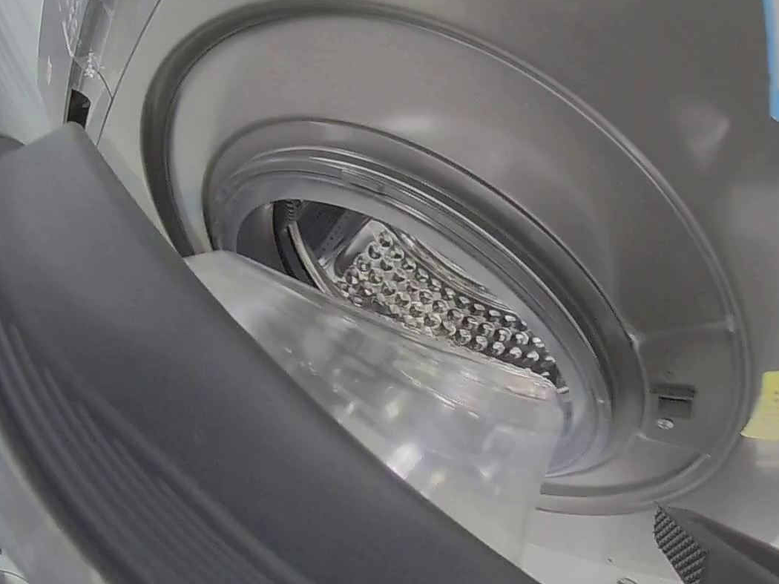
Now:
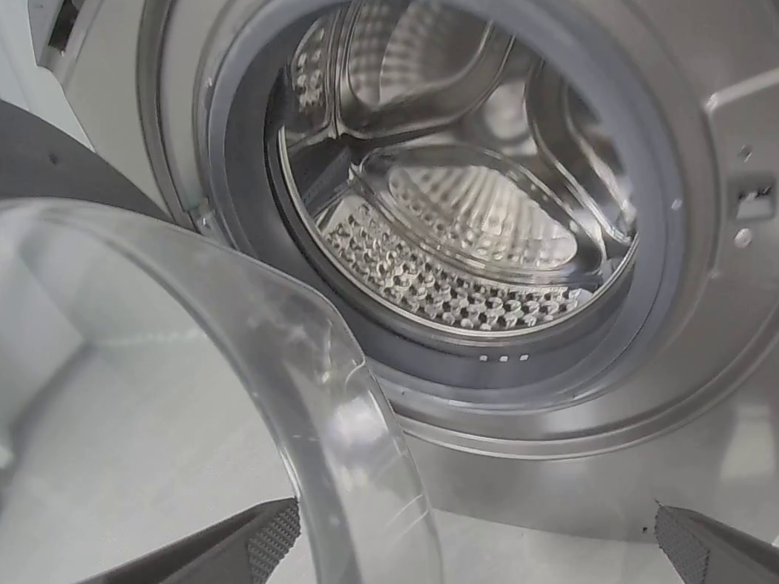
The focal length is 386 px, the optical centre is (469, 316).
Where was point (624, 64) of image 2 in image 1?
[559, 296]
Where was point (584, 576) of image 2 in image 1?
[560, 583]
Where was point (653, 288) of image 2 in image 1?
[592, 431]
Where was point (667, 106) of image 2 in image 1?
[599, 330]
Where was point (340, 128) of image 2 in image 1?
hidden
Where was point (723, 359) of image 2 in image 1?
[656, 481]
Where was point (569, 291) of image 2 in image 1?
hidden
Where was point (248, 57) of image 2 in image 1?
[243, 210]
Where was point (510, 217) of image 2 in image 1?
hidden
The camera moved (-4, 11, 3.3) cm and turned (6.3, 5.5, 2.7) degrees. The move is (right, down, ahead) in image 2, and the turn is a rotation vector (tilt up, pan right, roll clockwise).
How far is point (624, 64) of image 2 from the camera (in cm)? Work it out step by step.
In image 1: (559, 296)
Lens distortion: too large to triangulate
Estimated depth: about 13.3 cm
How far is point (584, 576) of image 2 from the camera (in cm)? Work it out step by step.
In image 1: (560, 583)
Lens distortion: too large to triangulate
Estimated depth: about 43.3 cm
